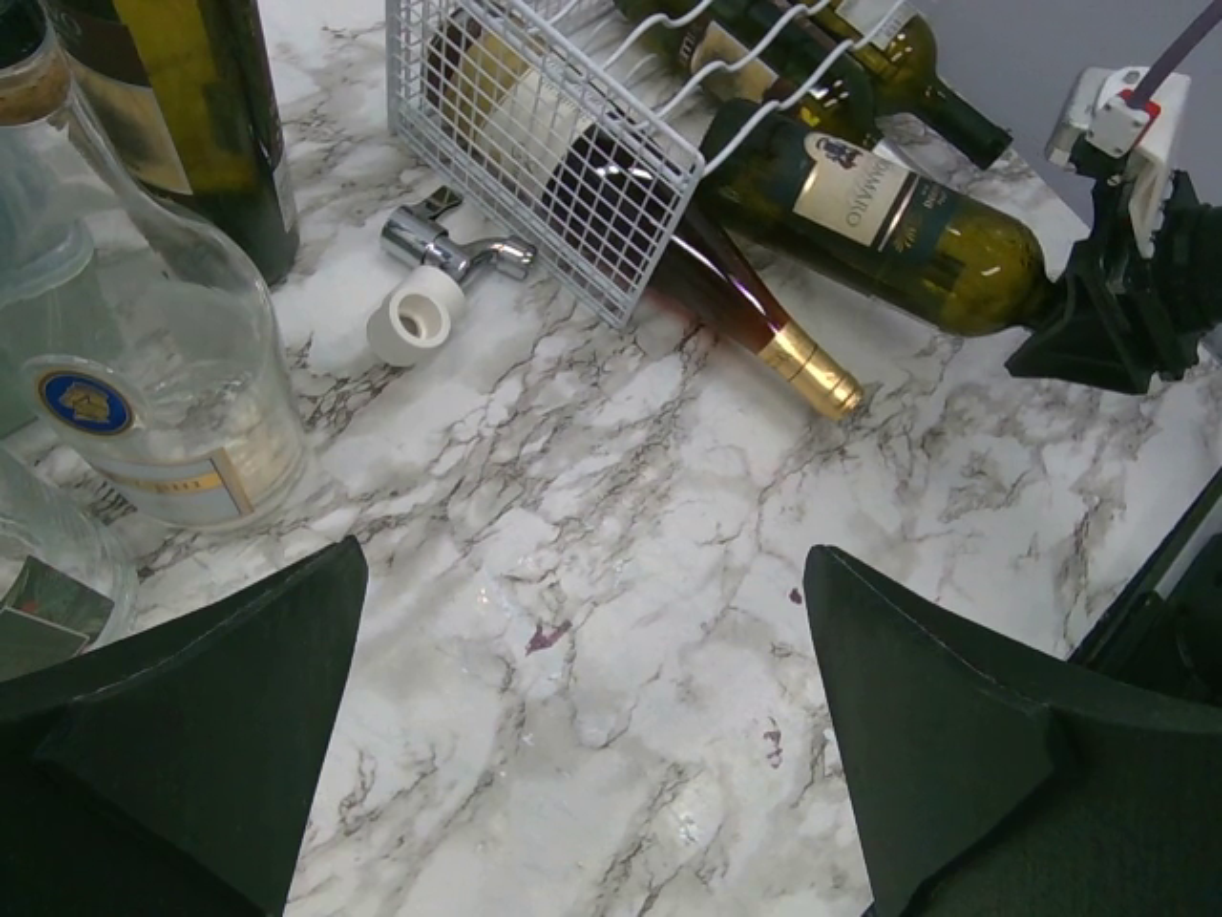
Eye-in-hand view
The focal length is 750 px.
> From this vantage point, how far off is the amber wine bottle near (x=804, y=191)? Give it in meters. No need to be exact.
0.43
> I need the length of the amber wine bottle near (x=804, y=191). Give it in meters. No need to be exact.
0.20
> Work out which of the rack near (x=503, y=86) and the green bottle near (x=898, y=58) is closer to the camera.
rack
